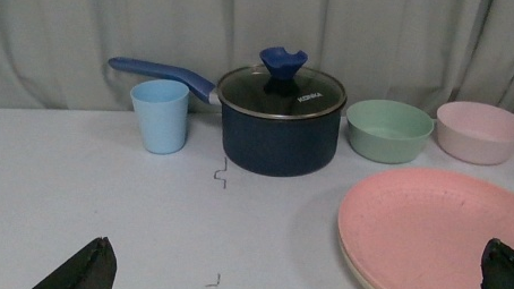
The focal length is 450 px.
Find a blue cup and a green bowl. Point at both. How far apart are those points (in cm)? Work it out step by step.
Blue cup: at (159, 100), depth ≈ 63.3 cm
Green bowl: at (385, 139), depth ≈ 58.7 cm
Gap in the image plane ≈ 30.8 cm
Depth gap = 63.3 - 58.7 = 4.6 cm
Straight-line distance = sqrt(gap in the image plane^2 + depth gap^2) = sqrt(30.8^2 + 4.6^2) = 31.1 cm
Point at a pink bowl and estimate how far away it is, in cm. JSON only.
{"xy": [472, 122], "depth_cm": 67.7}
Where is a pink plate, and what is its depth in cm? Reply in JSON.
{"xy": [414, 226], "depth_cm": 48.9}
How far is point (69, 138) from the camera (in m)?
0.656
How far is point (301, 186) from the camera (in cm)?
56.3
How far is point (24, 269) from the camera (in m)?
0.440
